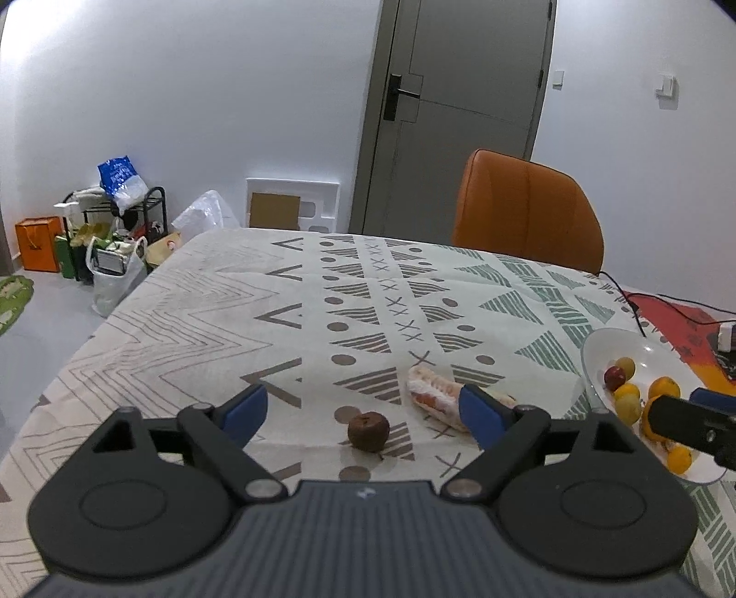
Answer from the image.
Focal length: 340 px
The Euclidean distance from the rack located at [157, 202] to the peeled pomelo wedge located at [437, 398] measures 173.8 centimetres.
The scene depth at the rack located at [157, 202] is 143.9 centimetres.
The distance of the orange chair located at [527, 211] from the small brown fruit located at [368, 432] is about 76.7 centimetres.
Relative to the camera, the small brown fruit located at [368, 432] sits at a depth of 19.3 centimetres.
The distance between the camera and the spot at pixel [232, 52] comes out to 118.1 centimetres.
